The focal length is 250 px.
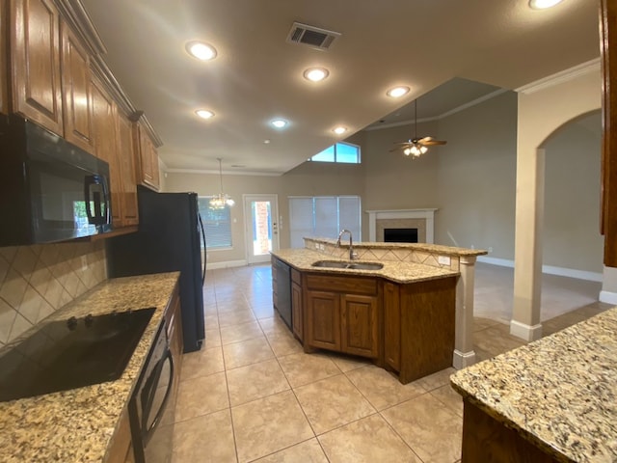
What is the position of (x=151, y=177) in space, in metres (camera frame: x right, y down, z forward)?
(-1.75, -0.60, 2.82)

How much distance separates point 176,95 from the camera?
2.36m

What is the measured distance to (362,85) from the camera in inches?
88.4

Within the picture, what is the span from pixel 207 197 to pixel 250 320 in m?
4.07

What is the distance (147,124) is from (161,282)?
1.64 m

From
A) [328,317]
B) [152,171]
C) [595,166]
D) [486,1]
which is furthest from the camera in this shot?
[595,166]

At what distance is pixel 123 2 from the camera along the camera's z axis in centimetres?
132

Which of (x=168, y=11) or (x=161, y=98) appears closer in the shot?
(x=168, y=11)

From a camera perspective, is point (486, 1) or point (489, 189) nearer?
point (486, 1)

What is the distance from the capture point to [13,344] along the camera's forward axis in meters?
1.14

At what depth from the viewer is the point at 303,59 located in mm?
1843

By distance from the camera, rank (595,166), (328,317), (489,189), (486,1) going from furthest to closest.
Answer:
(489,189) > (595,166) > (328,317) > (486,1)

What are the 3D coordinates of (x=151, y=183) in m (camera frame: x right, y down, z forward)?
(-1.73, -0.53, 2.79)

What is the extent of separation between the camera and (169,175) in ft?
19.9

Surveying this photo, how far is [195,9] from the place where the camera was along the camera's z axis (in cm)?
137

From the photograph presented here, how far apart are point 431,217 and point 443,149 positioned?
1.99m

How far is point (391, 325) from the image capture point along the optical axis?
207 centimetres

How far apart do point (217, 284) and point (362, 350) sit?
3.74 metres

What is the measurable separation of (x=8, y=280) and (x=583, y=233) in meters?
7.51

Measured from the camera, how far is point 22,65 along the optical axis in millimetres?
839

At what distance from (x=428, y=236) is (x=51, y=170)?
797 centimetres

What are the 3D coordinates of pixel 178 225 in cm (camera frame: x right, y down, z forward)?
(-133, -6, 258)

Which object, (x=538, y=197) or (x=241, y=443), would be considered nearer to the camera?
(x=241, y=443)
